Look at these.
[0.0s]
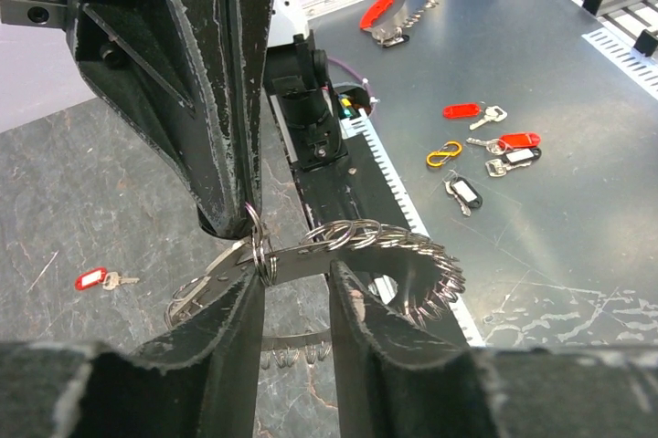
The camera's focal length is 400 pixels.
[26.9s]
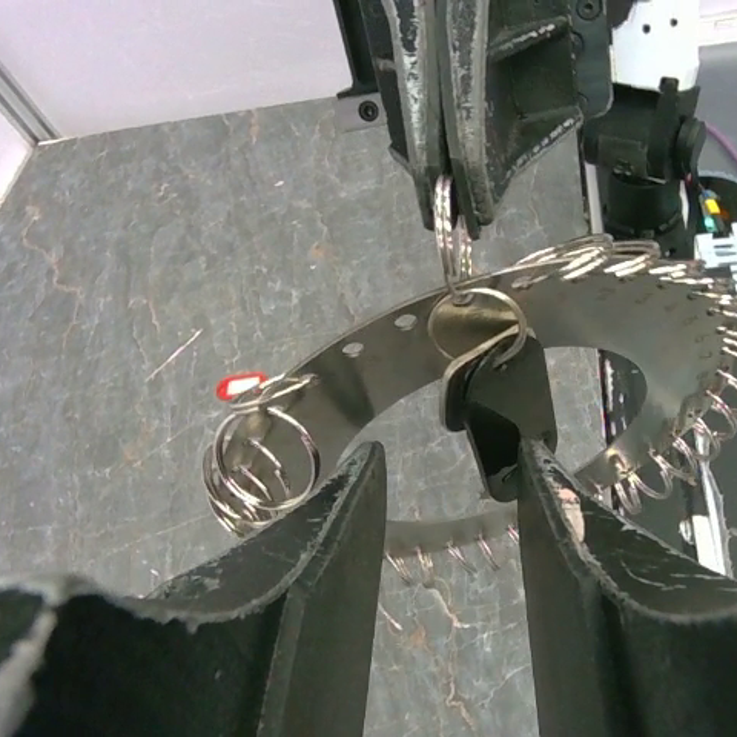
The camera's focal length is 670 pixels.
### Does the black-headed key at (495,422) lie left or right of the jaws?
right

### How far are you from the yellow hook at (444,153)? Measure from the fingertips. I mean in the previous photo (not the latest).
approx. 16.7 in

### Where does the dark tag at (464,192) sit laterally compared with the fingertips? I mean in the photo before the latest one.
right: 8.0 in

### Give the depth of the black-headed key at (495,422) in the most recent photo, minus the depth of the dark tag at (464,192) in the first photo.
-12.6 in

